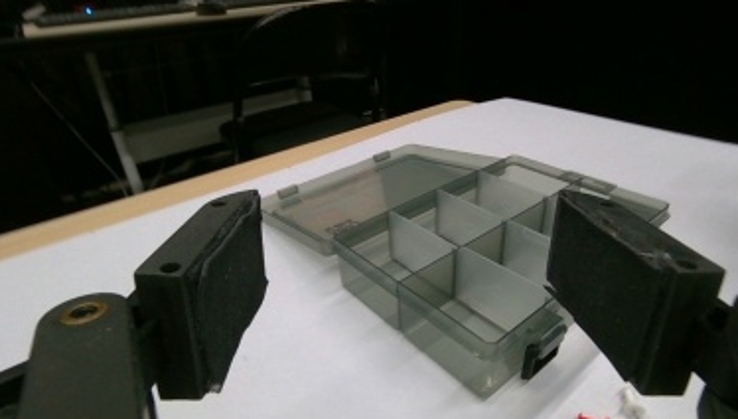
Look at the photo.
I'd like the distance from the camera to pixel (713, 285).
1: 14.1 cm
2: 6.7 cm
2: 6.7 cm
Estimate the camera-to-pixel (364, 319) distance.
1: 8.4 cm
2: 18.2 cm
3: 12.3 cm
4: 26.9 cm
4: 26.9 cm
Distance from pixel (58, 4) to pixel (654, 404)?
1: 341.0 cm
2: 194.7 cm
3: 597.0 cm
2: 194.7 cm
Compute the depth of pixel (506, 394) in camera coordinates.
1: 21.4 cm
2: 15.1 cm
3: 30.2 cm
1: 21.4 cm
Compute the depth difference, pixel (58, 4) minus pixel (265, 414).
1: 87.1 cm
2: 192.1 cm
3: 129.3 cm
3: 129.3 cm
